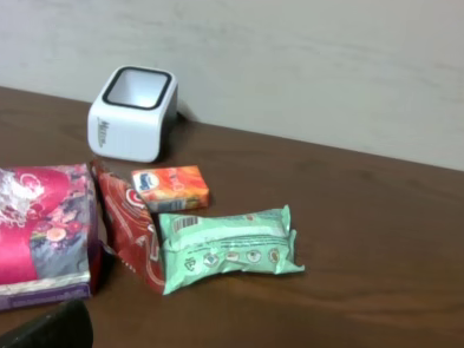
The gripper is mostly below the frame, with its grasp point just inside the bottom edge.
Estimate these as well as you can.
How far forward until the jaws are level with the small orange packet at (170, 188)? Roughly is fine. 11 inches
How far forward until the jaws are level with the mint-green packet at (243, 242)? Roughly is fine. 8 inches
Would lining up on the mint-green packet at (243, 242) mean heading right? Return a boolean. false
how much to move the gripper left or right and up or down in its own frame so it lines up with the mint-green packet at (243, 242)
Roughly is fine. left 1 inch; down 4 inches
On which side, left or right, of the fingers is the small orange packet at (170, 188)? left
